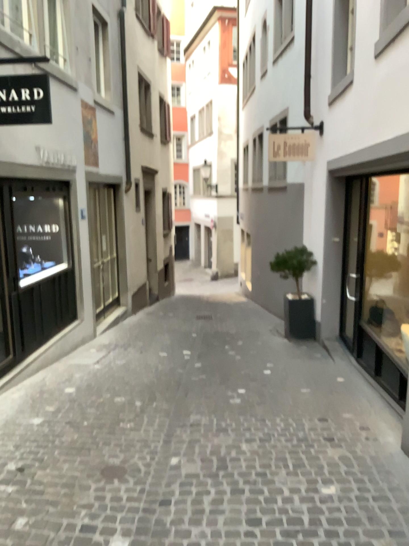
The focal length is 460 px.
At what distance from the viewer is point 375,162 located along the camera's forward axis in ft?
13.8

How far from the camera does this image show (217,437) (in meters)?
3.68

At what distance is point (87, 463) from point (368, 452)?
2.01m

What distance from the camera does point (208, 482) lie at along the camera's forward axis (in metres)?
2.97

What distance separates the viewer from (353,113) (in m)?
4.33

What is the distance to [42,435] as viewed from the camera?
3652mm

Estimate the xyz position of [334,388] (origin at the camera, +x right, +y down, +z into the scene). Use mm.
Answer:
(1340, 1211, 4770)

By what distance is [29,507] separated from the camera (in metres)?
2.66

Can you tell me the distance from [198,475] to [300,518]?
764mm

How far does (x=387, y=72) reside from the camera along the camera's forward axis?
3674 millimetres

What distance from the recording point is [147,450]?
3451mm

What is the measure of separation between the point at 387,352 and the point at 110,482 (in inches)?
114

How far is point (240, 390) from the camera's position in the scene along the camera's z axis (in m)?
4.82

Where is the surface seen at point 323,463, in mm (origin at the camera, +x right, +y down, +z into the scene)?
(822, 1327, 3188)

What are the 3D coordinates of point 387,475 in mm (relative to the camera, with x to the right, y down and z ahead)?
(1186, 1327, 2988)

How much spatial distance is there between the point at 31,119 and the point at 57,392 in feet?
8.65
